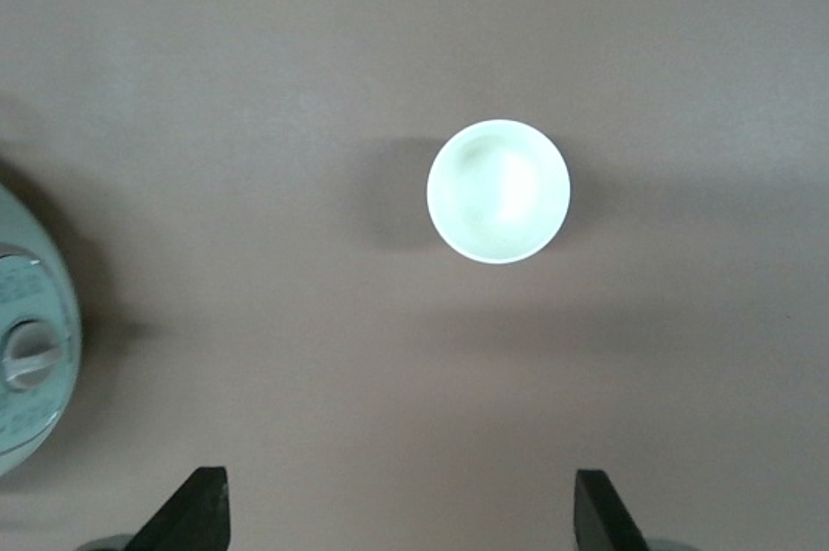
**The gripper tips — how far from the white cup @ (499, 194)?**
10.4 inches

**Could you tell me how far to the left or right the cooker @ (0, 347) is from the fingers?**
8.9 inches left

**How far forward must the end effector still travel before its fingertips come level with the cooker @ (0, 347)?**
5.9 inches

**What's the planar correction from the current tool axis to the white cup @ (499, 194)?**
2.0 inches right, 3.9 inches up

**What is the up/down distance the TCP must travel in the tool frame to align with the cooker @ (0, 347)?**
0.5 inches up

